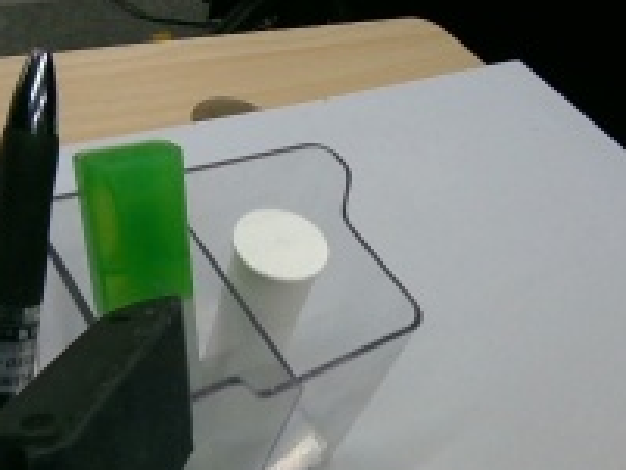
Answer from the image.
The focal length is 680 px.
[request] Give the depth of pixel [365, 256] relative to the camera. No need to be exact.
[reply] 20 centimeters
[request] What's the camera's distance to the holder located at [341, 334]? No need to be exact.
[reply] 21 centimeters
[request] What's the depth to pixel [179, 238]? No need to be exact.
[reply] 17 centimeters
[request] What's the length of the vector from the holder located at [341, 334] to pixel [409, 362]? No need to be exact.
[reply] 9 centimeters
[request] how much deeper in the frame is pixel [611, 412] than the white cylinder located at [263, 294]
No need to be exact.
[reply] 11 centimeters
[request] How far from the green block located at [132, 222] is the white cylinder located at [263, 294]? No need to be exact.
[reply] 4 centimeters
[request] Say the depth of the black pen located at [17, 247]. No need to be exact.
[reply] 15 centimeters
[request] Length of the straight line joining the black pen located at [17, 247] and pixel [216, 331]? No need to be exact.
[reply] 6 centimeters
